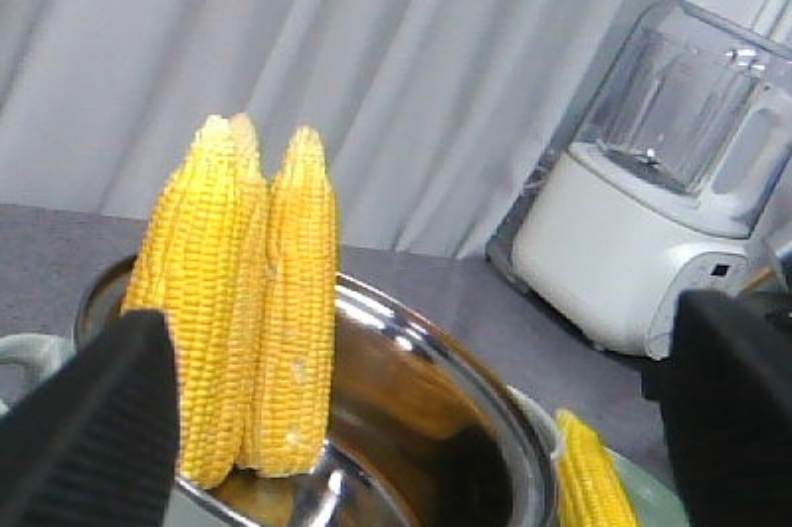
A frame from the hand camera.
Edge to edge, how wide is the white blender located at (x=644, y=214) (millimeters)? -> 214
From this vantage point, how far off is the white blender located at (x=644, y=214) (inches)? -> 39.1
